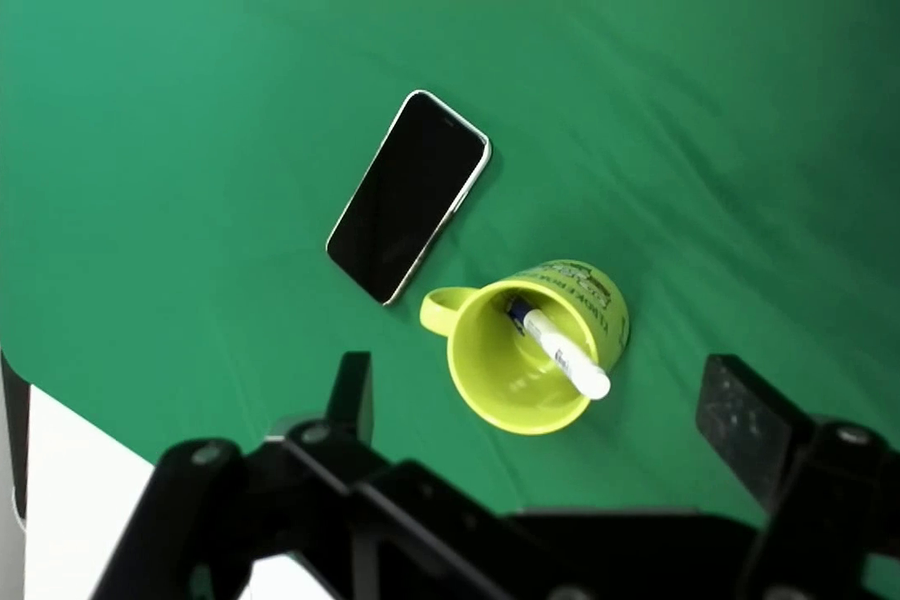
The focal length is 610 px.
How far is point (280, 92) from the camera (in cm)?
48.6
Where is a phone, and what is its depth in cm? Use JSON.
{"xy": [432, 157], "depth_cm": 42.8}
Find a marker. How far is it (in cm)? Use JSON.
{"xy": [583, 372], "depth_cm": 29.6}
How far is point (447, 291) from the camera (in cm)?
40.5
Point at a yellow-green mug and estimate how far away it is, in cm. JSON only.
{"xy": [512, 384], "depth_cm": 37.4}
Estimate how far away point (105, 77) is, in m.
0.580
